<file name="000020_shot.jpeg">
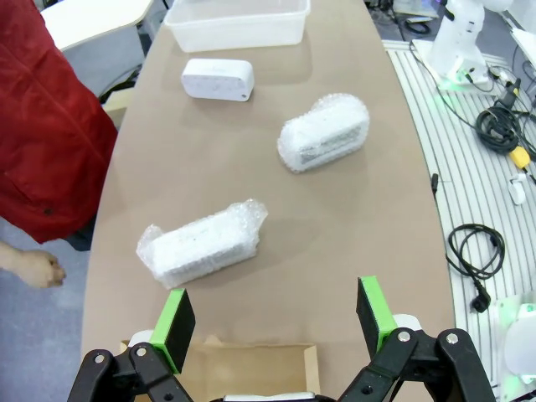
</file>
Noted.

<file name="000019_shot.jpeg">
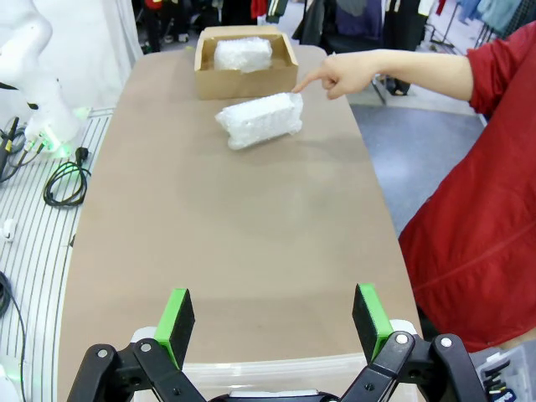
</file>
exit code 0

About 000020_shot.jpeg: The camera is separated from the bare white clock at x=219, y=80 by 53.2 centimetres.
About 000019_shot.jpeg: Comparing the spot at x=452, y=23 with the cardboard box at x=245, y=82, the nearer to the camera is the cardboard box at x=245, y=82.
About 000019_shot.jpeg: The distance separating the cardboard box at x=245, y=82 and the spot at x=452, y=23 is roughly 467.8 centimetres.
